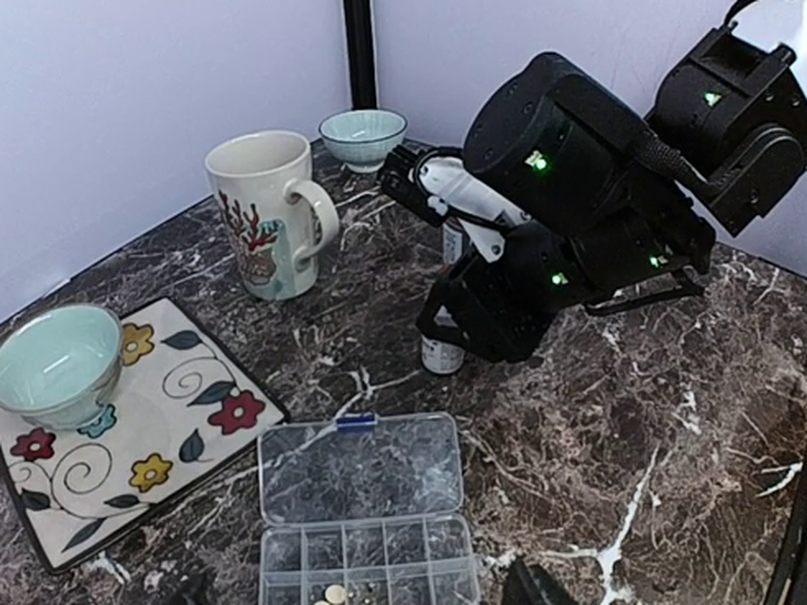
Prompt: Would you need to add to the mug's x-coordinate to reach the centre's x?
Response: yes

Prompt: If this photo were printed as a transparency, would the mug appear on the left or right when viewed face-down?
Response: right

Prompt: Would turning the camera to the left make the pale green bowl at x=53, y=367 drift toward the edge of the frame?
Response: no

